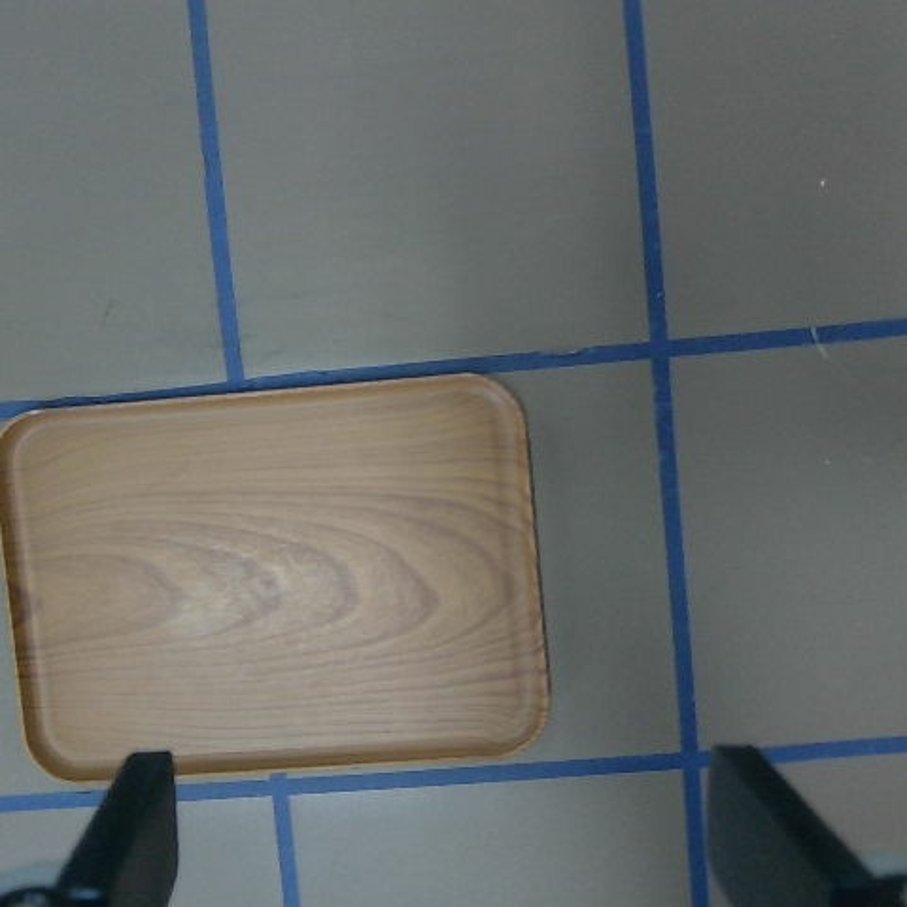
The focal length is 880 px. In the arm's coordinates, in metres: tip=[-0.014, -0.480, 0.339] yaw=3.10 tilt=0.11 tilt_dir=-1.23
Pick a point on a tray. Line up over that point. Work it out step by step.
Tray: pixel (280, 577)
Going straight down, the gripper lands at: (419, 546)
Offset right in the picture ~ -0.082 m
Offset up in the picture ~ -0.016 m
Picture right, in the arm's axes = (cos(yaw), sin(yaw)) = (cos(3.10), sin(3.10)) = (-0.999, 0.042)
Picture up, in the arm's axes = (-sin(yaw), cos(yaw)) = (-0.042, -0.999)
Move = offset right * picture right + offset up * picture up = -0.082 * (-0.999, 0.042) + (-0.016) * (-0.042, -0.999) = (0.083, 0.013) m
Target = tip + move = (-0.014, -0.480) + (0.083, 0.013) = (0.069, -0.467) m
Length of the move = sqrt(0.083**2 + 0.013**2) = 0.084 m
Lined up before the move (within 0.02 m)? 0.084 >= 0.02, so no
